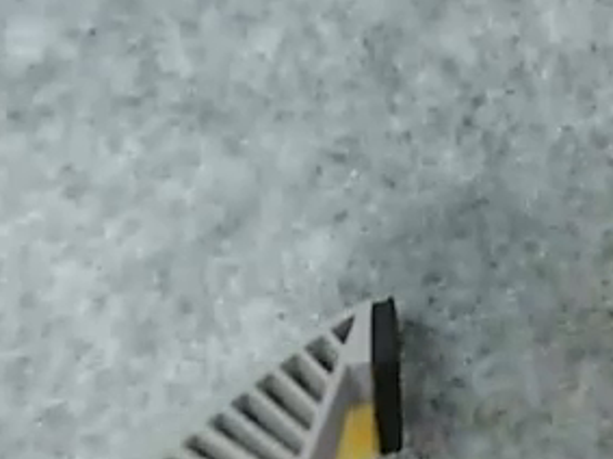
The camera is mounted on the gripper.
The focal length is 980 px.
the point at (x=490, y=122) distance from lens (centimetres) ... 11.8
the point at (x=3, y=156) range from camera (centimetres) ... 12.5
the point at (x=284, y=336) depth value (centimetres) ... 12.6
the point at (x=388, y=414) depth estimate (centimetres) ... 11.4
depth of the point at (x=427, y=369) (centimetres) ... 12.5
